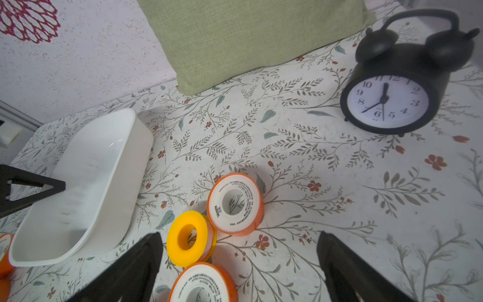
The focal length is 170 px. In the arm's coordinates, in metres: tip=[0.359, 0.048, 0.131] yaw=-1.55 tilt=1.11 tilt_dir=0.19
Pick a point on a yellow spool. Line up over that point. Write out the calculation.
Yellow spool: pixel (183, 255)
Where the gripper would land: (275, 260)
Gap right in the image ~ -0.105 m
Gap up in the image ~ 0.005 m
Image right, in the arm's axes = (cos(yaw), sin(yaw)) = (cos(-1.55), sin(-1.55)) = (0.021, -1.000)
Image up, in the arm's axes = (-sin(yaw), cos(yaw)) = (1.000, 0.021)
Move = gap right * image right + gap up * image up = -0.105 * (0.021, -1.000) + 0.005 * (1.000, 0.021) = (0.003, 0.105) m
New position = tip + move = (0.359, 0.048) + (0.003, 0.105) = (0.362, 0.153) m
Length of the move = sqrt(0.003**2 + 0.105**2) = 0.105 m
Lined up before the move (within 0.02 m)? 0.105 >= 0.02, so no
